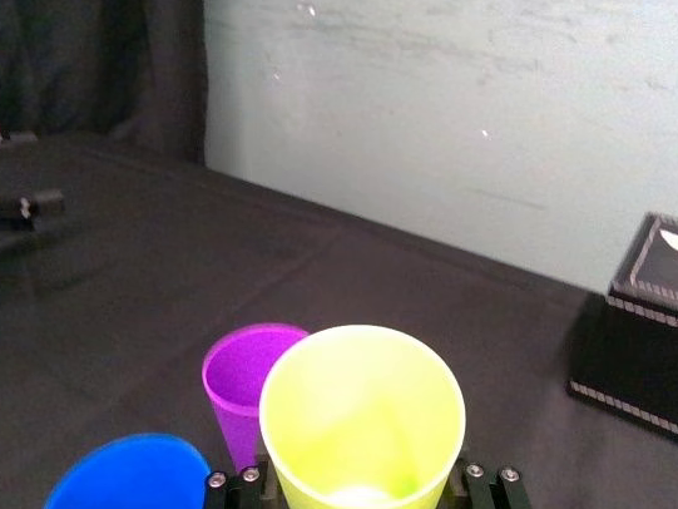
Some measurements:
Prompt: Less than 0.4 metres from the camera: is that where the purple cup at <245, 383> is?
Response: yes

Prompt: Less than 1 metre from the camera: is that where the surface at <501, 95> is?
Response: yes

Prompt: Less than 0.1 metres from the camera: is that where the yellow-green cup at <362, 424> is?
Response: no

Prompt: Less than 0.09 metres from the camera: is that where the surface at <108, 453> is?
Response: no

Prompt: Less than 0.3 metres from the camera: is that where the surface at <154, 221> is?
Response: no

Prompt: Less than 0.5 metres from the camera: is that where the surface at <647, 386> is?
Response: yes

